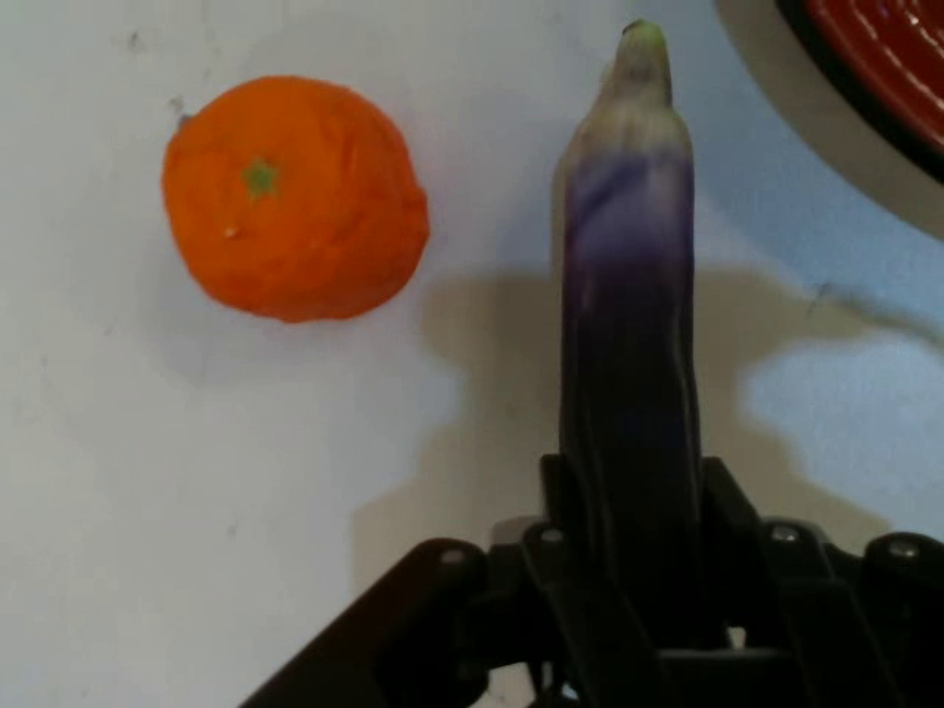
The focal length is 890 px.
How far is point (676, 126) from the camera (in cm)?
16.7
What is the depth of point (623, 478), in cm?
15.7
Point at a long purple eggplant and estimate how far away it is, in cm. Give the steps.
Pixel: (630, 446)
Edges: (564, 336), (691, 333)
Span in pixels = √((691 - 564)² + (336 - 333)²) = 127 px
Physical span ≈ 2.3 cm
Distance from the camera = focal length × physical span / span in pixels = 890 × 2.3 / 127 = 16.1 cm
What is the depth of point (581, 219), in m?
0.166
